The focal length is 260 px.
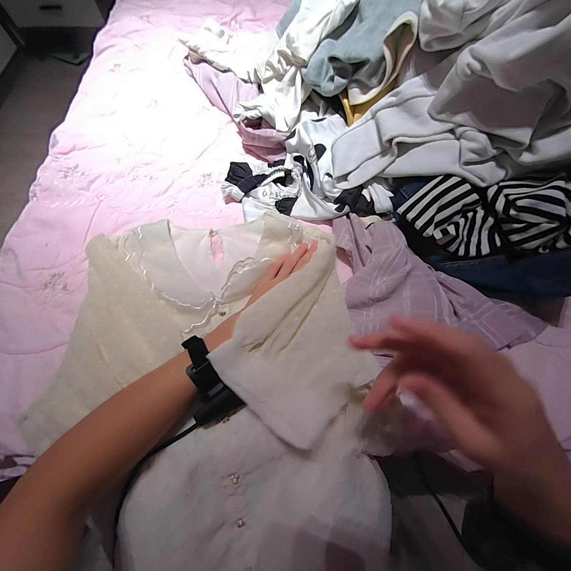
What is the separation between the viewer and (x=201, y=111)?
22.93 inches

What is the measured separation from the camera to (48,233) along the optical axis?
1.413 ft

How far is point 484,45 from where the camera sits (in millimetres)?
328

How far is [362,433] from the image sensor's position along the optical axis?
30.8cm

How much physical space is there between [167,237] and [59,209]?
8.31 inches

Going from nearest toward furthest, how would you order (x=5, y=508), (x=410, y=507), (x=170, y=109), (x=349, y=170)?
(x=5, y=508)
(x=349, y=170)
(x=170, y=109)
(x=410, y=507)

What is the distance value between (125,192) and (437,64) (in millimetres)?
551

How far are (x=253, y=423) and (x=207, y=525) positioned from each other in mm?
137

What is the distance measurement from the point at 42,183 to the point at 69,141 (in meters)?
0.109

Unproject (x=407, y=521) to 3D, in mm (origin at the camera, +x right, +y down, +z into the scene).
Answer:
(328, 636, 705)

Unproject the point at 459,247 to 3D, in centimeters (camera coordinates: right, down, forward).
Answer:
(26.6, -5.8, 39.9)

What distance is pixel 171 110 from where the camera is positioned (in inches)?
23.07

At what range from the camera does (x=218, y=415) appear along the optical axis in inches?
13.07

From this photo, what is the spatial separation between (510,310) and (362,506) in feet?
1.133

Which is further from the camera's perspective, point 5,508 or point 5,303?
point 5,303

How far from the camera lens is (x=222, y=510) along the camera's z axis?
1.091 feet

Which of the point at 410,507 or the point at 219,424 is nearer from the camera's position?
the point at 219,424

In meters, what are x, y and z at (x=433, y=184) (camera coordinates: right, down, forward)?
(0.223, -0.151, 0.392)

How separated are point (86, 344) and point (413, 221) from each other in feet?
1.610

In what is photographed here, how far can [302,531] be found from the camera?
31.0 cm

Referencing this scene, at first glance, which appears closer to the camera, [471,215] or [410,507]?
[471,215]

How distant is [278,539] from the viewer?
339 millimetres

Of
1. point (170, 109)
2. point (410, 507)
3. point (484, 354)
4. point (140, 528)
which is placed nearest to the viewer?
point (484, 354)
